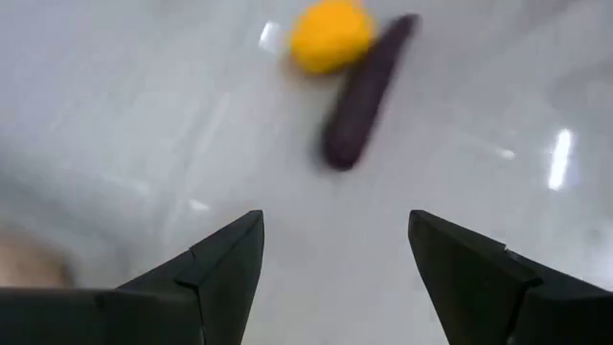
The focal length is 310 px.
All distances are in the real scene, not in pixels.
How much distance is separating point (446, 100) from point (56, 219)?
31.8 centimetres

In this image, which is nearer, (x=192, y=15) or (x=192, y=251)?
(x=192, y=251)

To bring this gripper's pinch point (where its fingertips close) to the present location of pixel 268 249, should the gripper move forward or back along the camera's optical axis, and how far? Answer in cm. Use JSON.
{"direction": "forward", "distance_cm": 11.9}

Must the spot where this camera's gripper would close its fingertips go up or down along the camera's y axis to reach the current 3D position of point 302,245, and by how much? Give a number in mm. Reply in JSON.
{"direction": "down", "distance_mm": 34}

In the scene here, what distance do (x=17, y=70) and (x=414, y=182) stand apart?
299mm

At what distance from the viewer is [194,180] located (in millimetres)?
222

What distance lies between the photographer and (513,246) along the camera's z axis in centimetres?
28.3

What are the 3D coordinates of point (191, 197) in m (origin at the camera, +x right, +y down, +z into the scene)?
(-0.084, 0.016, 0.220)

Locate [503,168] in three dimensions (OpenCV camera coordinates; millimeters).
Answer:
(183, -7, 291)

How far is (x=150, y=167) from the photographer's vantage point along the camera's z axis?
21.6 centimetres

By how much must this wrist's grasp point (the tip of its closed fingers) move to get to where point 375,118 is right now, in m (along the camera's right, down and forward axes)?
(0.038, -0.060, 0.116)

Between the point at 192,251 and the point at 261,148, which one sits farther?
the point at 261,148

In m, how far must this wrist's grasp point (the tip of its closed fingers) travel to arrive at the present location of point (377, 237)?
0.152

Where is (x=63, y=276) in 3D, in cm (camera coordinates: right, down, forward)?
(-15.6, 6.4, 19.5)

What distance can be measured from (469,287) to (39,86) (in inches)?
10.58

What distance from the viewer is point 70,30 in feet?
0.702

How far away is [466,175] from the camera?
28.0 centimetres

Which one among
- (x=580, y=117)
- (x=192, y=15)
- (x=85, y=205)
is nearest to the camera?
(x=85, y=205)

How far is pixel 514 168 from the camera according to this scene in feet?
0.965

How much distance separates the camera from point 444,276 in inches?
3.37

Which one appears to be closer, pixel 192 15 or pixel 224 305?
pixel 224 305

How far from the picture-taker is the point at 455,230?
87 mm

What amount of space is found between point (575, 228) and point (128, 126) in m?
0.407

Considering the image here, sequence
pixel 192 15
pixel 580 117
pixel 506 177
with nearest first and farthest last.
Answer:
pixel 192 15 → pixel 506 177 → pixel 580 117

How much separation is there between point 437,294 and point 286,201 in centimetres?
15.7

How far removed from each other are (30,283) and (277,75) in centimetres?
21.6

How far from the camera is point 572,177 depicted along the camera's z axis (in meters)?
0.309
